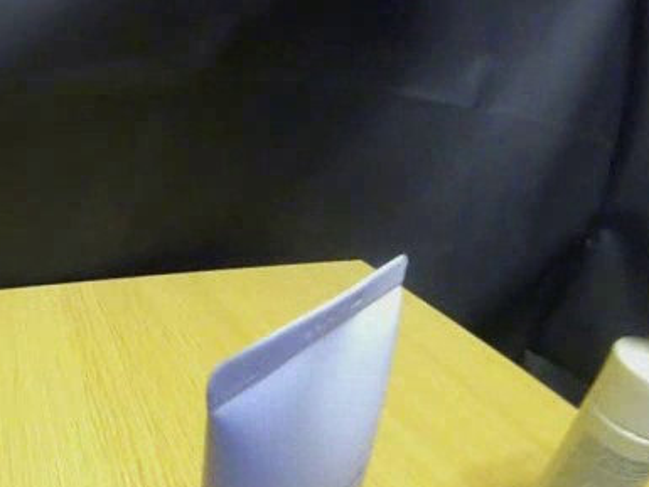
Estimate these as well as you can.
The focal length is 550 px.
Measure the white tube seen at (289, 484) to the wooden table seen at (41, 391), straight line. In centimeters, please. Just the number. 23.3
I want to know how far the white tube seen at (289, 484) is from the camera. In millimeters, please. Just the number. 84
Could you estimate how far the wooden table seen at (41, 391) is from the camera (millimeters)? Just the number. 255
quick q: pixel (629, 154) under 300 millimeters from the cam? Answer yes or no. No
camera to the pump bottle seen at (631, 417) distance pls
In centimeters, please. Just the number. 15.5
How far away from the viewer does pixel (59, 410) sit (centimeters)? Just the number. 24.4
